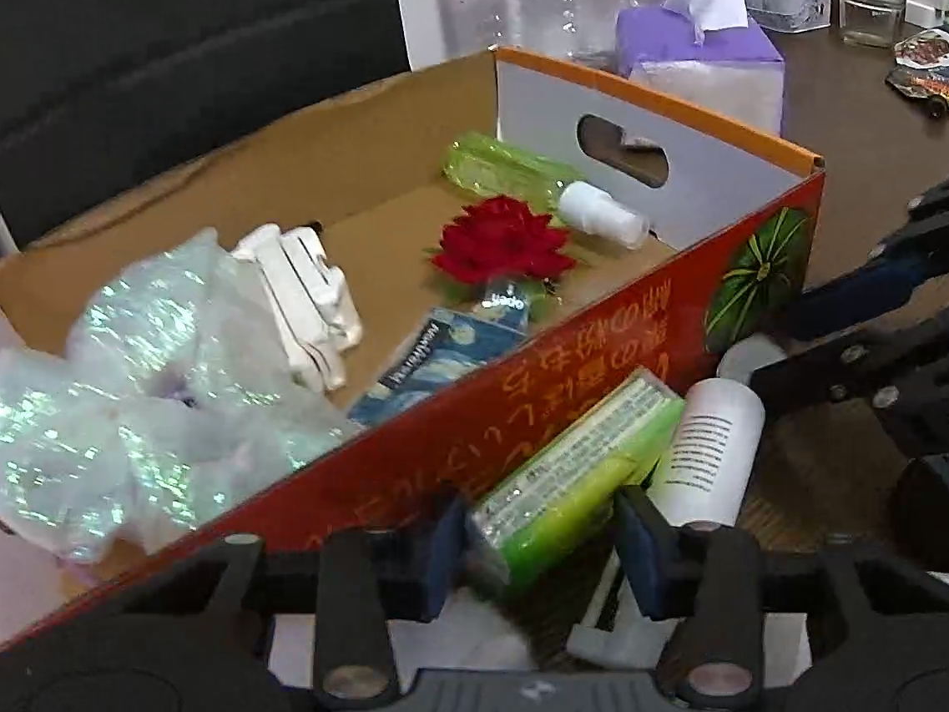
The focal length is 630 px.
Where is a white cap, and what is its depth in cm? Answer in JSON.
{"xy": [586, 207], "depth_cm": 27.7}
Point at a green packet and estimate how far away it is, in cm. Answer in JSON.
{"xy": [553, 501], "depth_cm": 14.1}
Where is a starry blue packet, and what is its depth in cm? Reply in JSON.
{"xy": [451, 343], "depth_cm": 22.9}
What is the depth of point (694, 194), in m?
0.26
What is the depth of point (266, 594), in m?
0.09
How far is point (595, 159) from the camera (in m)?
0.31
